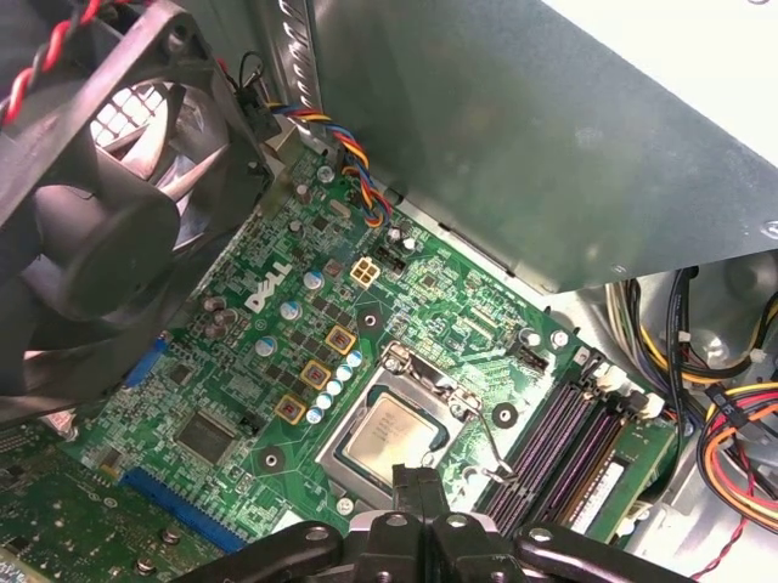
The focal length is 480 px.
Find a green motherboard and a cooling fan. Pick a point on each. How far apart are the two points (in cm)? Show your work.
Green motherboard: pixel (274, 358), depth ≈ 21.4 cm
Cooling fan: pixel (136, 170), depth ≈ 11.9 cm
Offset across the image ≈ 6.0 cm
Depth offset = 21.4 − 11.9 = 9.5 cm
Distance = √(offset across the image² + depth offset²) = √(6.0² + 9.5²) = 11.2 cm
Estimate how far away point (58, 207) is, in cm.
9.9
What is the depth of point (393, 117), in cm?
16.4
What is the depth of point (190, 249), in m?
0.161
